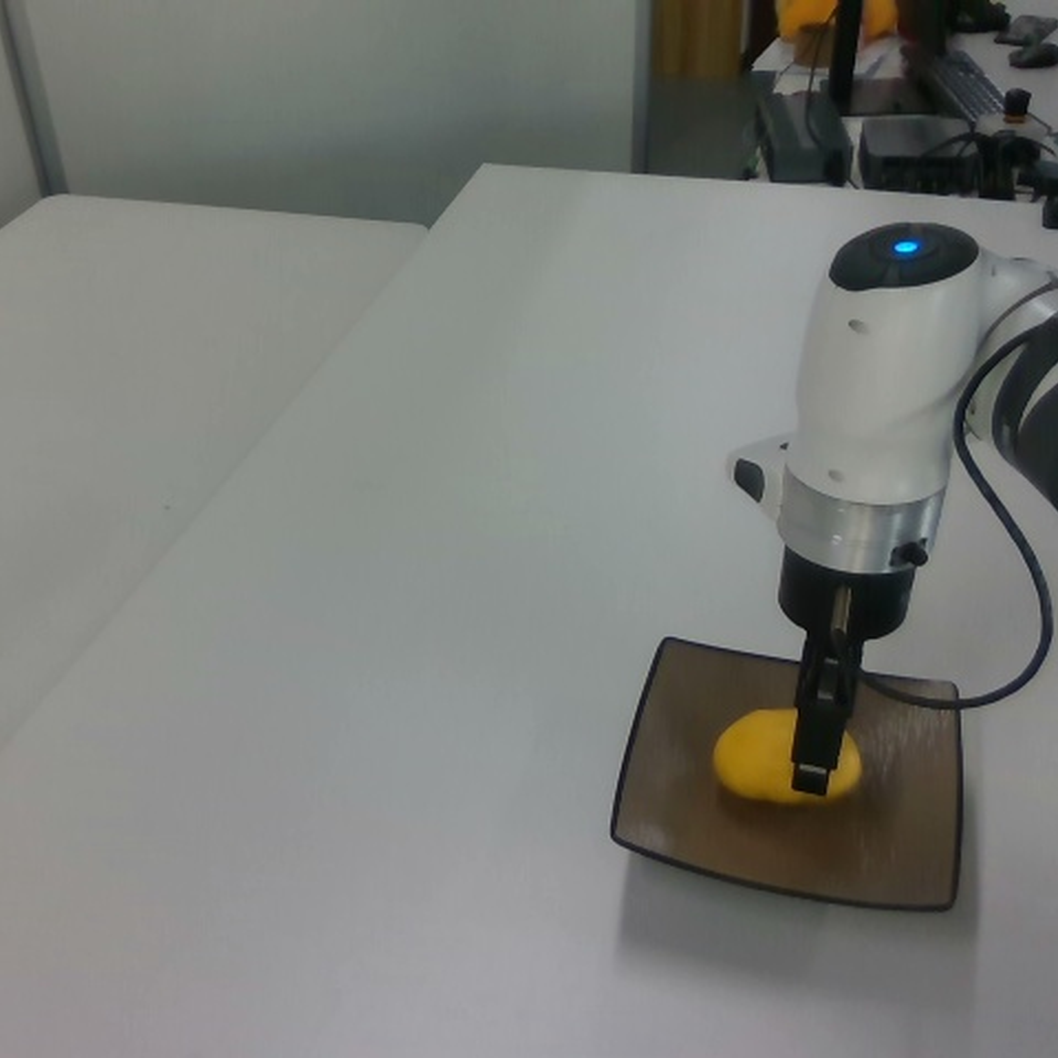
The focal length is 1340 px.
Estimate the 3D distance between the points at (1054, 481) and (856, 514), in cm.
10.1
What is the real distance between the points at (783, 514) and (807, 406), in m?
0.08
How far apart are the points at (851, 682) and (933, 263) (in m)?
0.27
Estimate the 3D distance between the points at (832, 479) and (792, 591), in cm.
9.3
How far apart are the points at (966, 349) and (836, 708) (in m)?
0.22
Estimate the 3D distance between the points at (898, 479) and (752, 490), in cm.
11.0
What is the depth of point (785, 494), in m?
0.77
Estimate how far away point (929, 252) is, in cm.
67.6
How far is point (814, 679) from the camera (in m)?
0.80
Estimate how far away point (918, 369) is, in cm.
67.5
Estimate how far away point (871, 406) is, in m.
0.69
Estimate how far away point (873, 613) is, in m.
0.77
